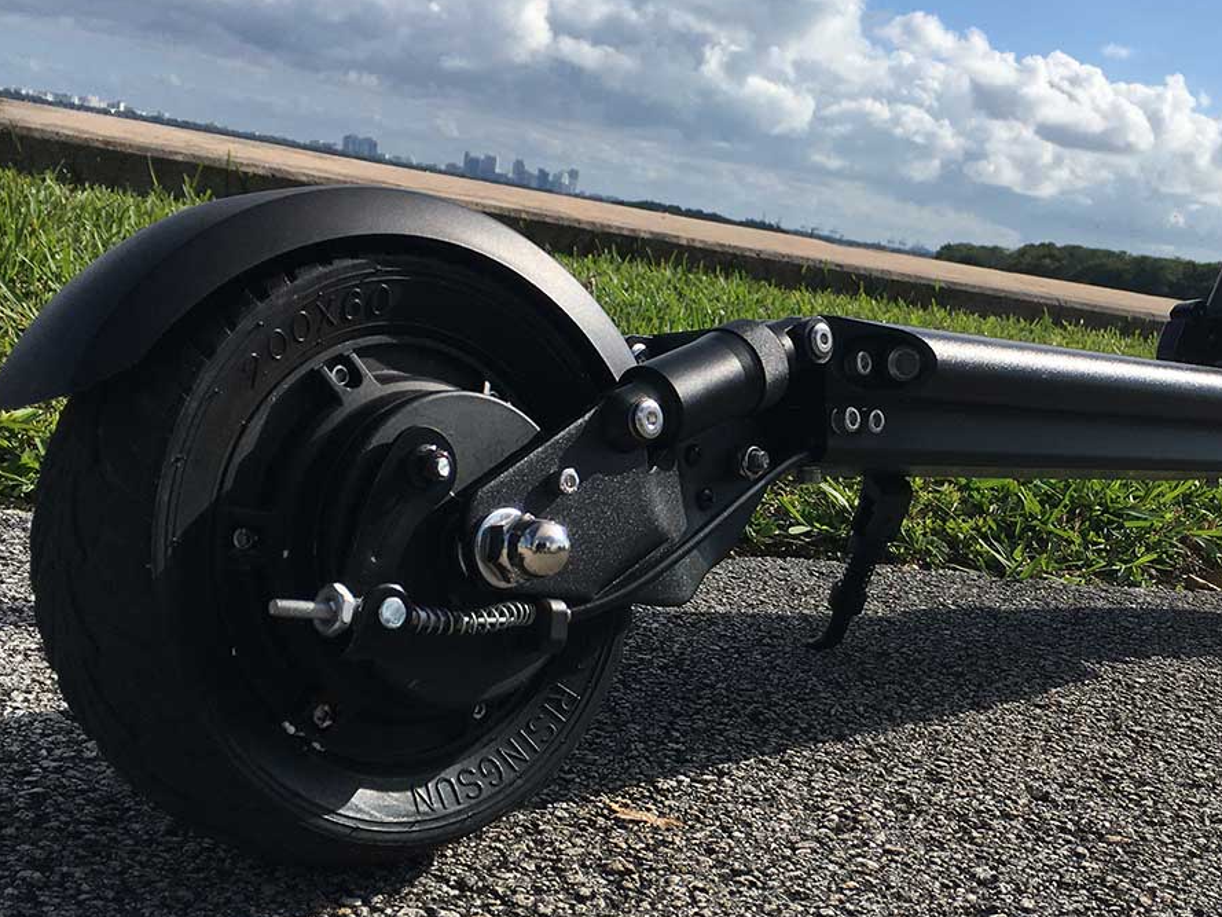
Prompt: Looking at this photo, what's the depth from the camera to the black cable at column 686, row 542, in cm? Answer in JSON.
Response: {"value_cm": 87}

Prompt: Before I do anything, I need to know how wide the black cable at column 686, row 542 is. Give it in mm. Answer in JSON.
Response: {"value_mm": 5}

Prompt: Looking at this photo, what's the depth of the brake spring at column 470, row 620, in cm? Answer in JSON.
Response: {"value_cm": 79}

